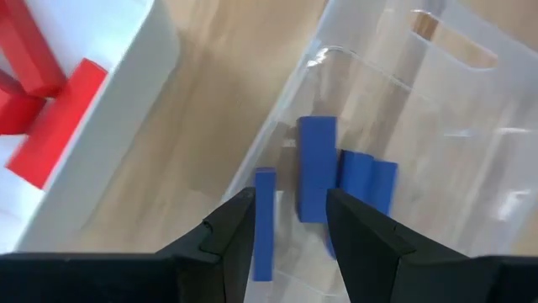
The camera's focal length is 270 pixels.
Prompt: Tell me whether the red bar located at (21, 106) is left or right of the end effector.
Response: Left.

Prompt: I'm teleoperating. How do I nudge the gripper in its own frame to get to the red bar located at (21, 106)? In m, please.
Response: 0.173 meters left, then 0.025 meters up, then 0.079 meters forward.

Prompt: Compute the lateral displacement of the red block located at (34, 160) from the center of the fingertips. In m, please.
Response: 0.168 meters left.

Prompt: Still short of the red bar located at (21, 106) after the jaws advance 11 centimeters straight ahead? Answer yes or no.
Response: No.

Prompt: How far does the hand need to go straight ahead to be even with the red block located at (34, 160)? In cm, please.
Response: 7.1 centimeters.

